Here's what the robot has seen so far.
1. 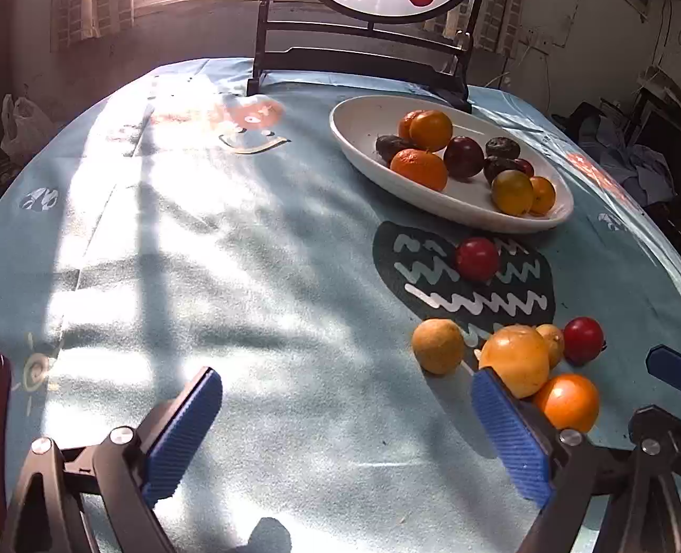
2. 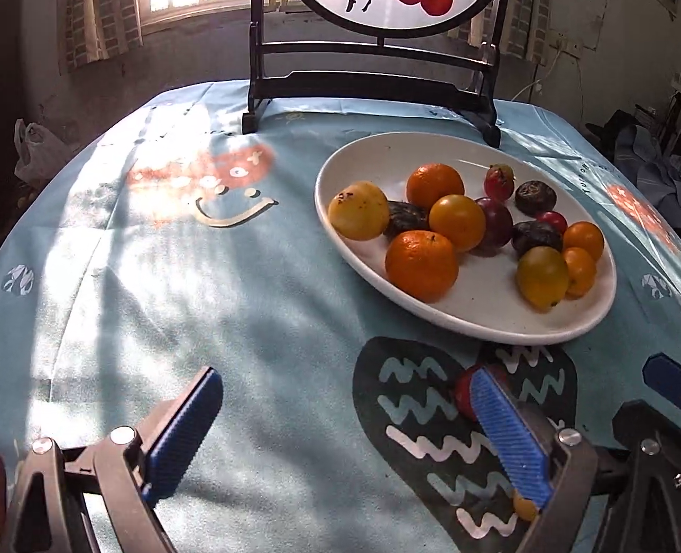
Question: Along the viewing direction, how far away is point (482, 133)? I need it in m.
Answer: Roughly 0.433 m

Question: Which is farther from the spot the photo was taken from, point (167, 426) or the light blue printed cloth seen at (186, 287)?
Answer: The light blue printed cloth seen at (186, 287)

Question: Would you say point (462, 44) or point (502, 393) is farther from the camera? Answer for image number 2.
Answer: Point (462, 44)

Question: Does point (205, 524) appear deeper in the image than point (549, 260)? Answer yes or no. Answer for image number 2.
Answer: No

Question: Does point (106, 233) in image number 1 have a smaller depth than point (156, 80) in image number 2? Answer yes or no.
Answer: Yes

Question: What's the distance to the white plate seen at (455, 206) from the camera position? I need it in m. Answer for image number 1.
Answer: Roughly 0.203 m

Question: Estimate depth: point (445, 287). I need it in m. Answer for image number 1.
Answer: Roughly 0.201 m

